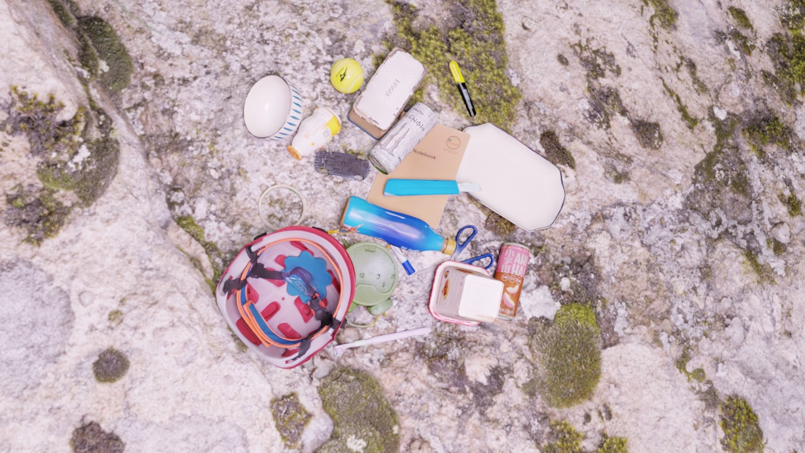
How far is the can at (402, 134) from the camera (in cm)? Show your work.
Opposite edges: (431, 109), (374, 166)
Real size parallel to the image plane ≈ 15.5 cm
Size in pixels = √((431 − 374)² + (166 − 109)²) = 81 px
Focal length ≈ 580 px
Distance from the camera = focal length × real size ÷ size in pixels = 580 × 15.5 ÷ 81 = 111.0 cm
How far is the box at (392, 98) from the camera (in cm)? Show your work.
Opposite edges: (413, 57), (362, 130)
Real size parallel to the image plane ≈ 17.4 cm
Size in pixels = √((413 − 362)² + (130 − 57)²) = 89 px
Distance from the camera = focal length × real size ÷ size in pixels = 580 × 17.4 ÷ 89 = 113.4 cm
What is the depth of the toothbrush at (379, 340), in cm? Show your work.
Opposite edges: (333, 352), (430, 327)
Real size parallel to the image plane ≈ 18.6 cm
Size in pixels = √((430 − 333)² + (352 − 327)²) = 100 px
Distance from the camera = focal length × real size ÷ size in pixels = 580 × 18.6 ÷ 100 = 107.9 cm
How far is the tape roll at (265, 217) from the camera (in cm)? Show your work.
Opposite edges: (258, 206), (306, 206)
Real size parallel to the image plane ≈ 8.8 cm
Size in pixels = 306 − 258 = 48 px
Distance from the camera = focal length × real size ÷ size in pixels = 580 × 8.8 ÷ 48 = 106.3 cm
